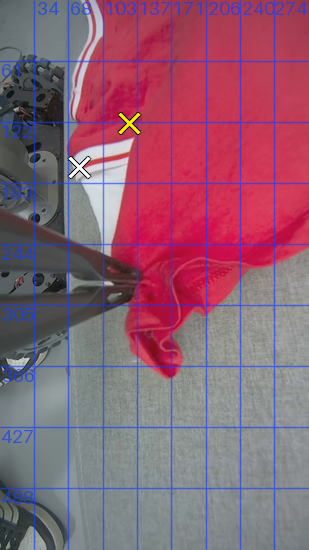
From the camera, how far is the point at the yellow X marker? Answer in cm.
13.5 cm from the camera.
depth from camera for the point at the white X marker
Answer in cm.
It's about 14.3 cm away.
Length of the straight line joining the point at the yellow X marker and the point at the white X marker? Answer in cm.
Looks like 4.4 cm.
